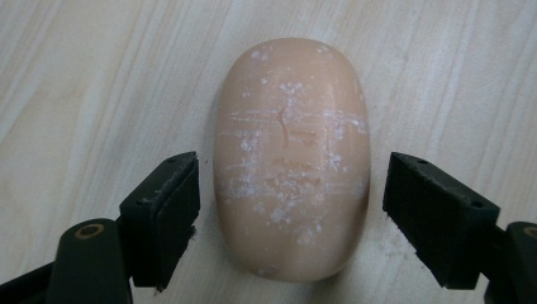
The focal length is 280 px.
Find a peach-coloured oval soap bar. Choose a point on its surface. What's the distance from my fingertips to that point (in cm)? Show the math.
Where the fingertips would meet: at (292, 170), depth ≈ 11.4 cm
Peach-coloured oval soap bar: at (291, 157), depth ≈ 9.4 cm
Ahead = object depth - fingertip depth = 9.4 - 11.4 = -2.0 cm
Right of the fingertips ≈ -0.2 cm
Down from the fingertips ≈ -0.6 cm
Distance = √(ahead² + right² + down²) = √((-2.0)² + (-0.2)² + (-0.6)²) = 2.1 cm
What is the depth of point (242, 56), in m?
0.109
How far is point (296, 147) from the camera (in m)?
0.094
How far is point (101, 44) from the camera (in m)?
0.127
